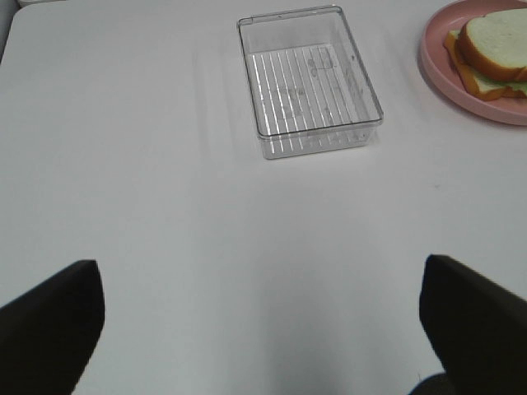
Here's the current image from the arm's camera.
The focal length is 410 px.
Approach-axis distance from fingertips to the plate @ (506,110), please. Report lengths in cm. Round it. Tell me briefly.

The plate @ (506,110) is 34 cm ahead.

is the gripper right of the plate @ (506,110)
Reply YES or NO.

NO

